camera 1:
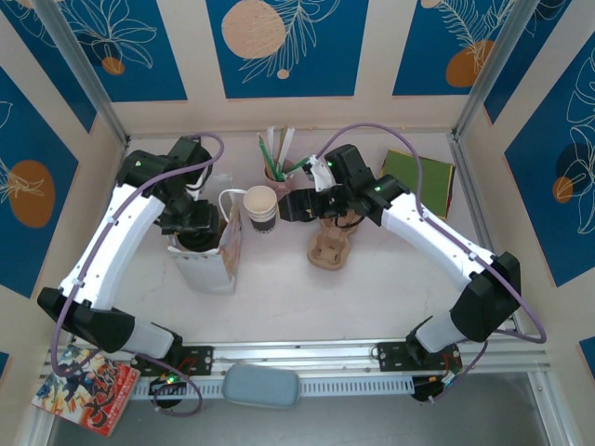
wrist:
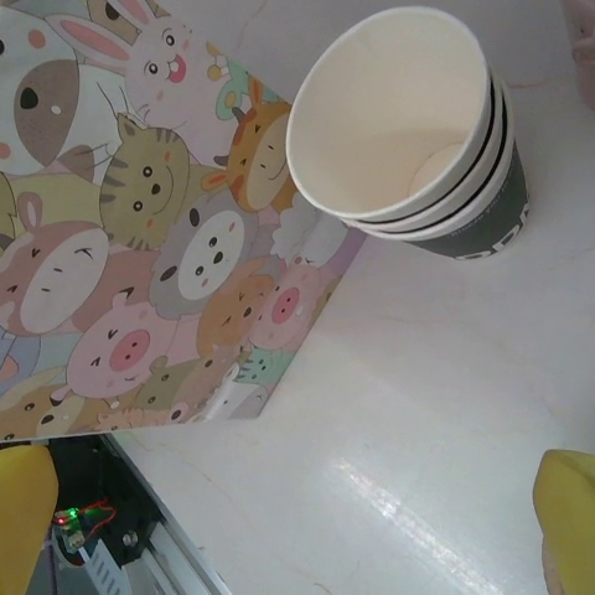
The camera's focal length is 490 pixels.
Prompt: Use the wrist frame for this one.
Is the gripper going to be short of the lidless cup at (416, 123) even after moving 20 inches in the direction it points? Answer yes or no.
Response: no

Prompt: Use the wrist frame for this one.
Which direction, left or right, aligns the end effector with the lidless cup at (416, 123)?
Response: right

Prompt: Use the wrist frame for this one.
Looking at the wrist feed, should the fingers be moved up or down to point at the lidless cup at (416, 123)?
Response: up

